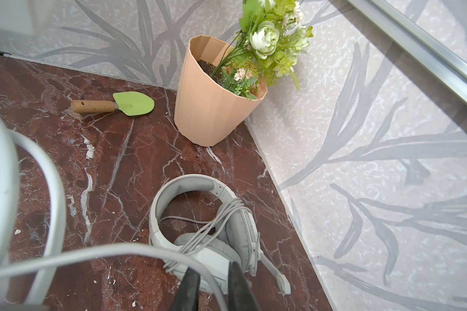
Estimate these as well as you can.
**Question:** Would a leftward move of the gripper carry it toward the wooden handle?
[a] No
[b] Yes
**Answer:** b

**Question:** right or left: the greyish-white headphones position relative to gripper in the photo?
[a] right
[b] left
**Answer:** a

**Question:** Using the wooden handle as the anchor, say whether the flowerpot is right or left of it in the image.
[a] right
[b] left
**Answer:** a

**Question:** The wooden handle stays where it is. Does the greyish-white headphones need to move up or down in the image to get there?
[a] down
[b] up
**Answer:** b

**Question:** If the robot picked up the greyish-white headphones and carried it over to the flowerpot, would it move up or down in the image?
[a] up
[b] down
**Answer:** a

